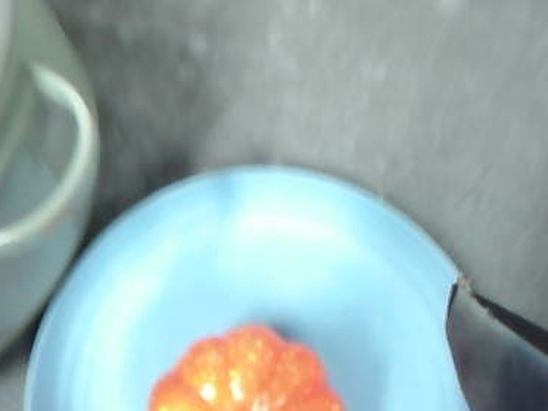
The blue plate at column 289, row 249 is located 19.5 cm from the end effector's fingertips.
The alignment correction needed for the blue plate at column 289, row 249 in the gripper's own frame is 3.6 cm right and 8.0 cm down.
